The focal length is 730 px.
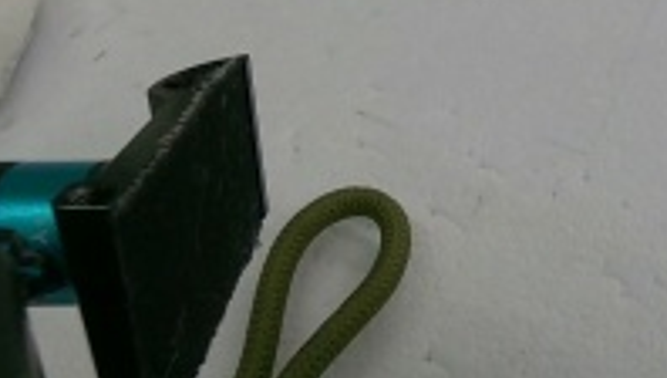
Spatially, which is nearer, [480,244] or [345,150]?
[480,244]

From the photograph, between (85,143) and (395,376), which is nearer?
(395,376)

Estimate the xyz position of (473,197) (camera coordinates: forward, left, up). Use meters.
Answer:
(0.186, -0.036, -0.002)

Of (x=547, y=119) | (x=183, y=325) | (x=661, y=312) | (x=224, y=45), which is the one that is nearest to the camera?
(x=183, y=325)

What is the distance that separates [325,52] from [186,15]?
49mm

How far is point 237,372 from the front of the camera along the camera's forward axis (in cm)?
16.5

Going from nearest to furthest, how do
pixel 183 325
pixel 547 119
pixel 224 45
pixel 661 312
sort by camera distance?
pixel 183 325 < pixel 661 312 < pixel 547 119 < pixel 224 45

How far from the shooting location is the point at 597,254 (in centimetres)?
17.2

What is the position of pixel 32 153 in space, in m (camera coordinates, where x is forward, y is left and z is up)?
(0.213, 0.080, 0.010)

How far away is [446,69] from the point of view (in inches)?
8.42

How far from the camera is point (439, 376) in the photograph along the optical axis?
161 millimetres

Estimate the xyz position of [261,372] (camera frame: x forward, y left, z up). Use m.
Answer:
(0.164, 0.015, -0.039)

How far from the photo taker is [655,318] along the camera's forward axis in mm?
161

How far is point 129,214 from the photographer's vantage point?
3.10 inches

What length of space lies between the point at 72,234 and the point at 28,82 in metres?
0.168

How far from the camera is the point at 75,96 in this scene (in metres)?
0.225

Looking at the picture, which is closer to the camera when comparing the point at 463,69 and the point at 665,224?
the point at 665,224

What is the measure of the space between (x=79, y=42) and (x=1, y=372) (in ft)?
0.638

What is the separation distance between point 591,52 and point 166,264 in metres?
0.165

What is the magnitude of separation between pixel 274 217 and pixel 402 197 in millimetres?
33

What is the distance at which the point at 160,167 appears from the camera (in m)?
0.085

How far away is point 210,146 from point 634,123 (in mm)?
138

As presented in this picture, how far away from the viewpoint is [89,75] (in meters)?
0.229
